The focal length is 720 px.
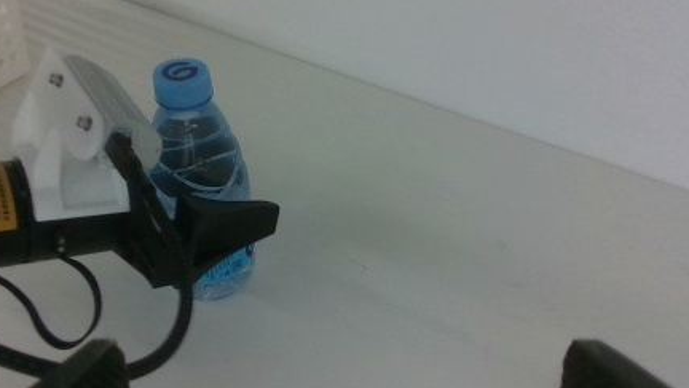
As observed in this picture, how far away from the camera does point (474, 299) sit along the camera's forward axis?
19.51 inches

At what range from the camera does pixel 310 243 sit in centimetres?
52.9

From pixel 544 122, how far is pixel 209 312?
0.33 metres

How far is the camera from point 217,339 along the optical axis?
1.517 feet

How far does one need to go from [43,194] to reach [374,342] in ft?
0.74

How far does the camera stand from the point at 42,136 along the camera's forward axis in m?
0.35

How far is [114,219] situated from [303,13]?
37.7 centimetres

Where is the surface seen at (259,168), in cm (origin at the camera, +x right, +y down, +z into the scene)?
(-7.0, -2.1, 58.8)

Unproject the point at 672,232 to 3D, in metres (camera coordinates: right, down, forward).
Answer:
(0.243, 0.028, 0.551)

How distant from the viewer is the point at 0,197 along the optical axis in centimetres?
35.0

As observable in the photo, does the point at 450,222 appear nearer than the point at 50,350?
No

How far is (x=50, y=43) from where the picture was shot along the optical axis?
0.72m

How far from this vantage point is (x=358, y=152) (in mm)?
609

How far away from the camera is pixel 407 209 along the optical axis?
0.56 meters

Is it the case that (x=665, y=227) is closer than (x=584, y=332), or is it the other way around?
(x=584, y=332)

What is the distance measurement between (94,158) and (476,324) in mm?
270

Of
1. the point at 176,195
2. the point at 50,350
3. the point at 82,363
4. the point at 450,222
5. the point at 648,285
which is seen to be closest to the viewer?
the point at 82,363

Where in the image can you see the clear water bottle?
[201,171]
